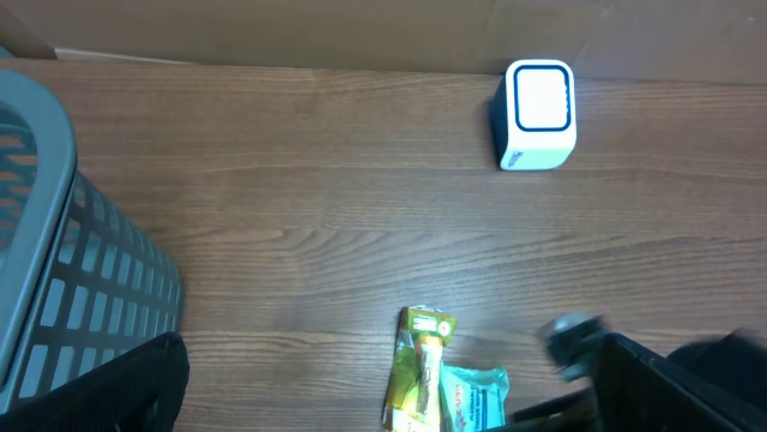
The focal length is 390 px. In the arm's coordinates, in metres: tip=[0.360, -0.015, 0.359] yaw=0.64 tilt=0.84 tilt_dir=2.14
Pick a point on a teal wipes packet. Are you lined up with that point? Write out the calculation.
Teal wipes packet: at (472, 389)
Where the gripper would land if it went straight down: (359, 368)
Offset right in the picture ≈ 0.119 m
Offset up in the picture ≈ -0.020 m
Picture right, in the arm's axes = (cos(yaw), sin(yaw)) = (cos(0.64), sin(0.64)) = (0.802, 0.597)
Picture up, in the arm's axes = (-sin(yaw), cos(yaw)) = (-0.597, 0.802)
Move = offset right * picture right + offset up * picture up = 0.119 * (0.802, 0.597) + (-0.020) * (-0.597, 0.802) = (0.107, 0.055) m
Target = tip + move = (0.360, -0.015) + (0.107, 0.055) = (0.467, 0.040) m
Distance to move = sqrt(0.107^2 + 0.055^2) = 0.120 m
Lined up (within 0.02 m)? 0.120 >= 0.02, so no
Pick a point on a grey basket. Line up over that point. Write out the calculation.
Grey basket: at (91, 288)
Where the gripper would land if it went straight down: (359, 368)
Offset right in the picture ≈ -0.184 m
Offset up in the picture ≈ 0.047 m
Picture right, in the arm's axes = (cos(yaw), sin(yaw)) = (cos(0.64), sin(0.64)) = (0.802, 0.597)
Picture up, in the arm's axes = (-sin(yaw), cos(yaw)) = (-0.597, 0.802)
Move = offset right * picture right + offset up * picture up = -0.184 * (0.802, 0.597) + 0.047 * (-0.597, 0.802) = (-0.176, -0.072) m
Target = tip + move = (0.360, -0.015) + (-0.176, -0.072) = (0.184, -0.087) m
Distance to move = sqrt((-0.176)^2 + (-0.072)^2) = 0.190 m
Lined up already (within 0.02 m)? 0.190 >= 0.02, so no
